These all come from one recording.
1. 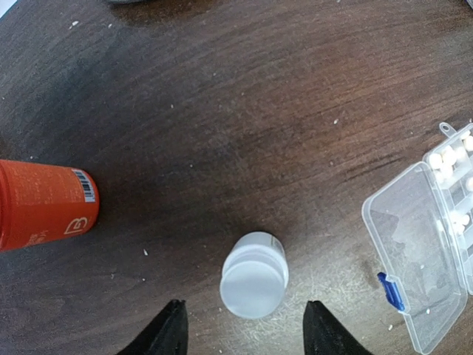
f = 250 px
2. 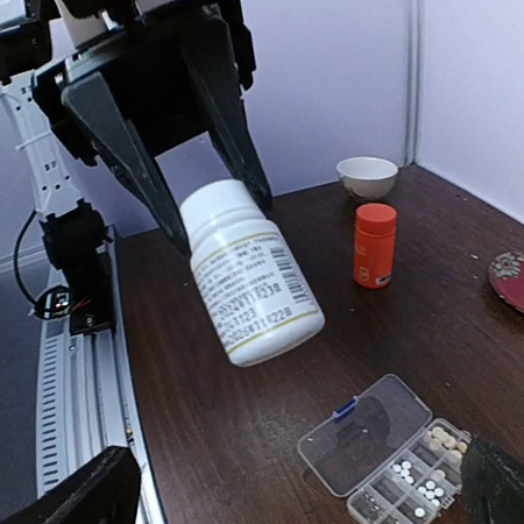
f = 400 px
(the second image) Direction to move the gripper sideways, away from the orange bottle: left.
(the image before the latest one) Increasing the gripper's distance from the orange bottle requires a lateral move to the right.
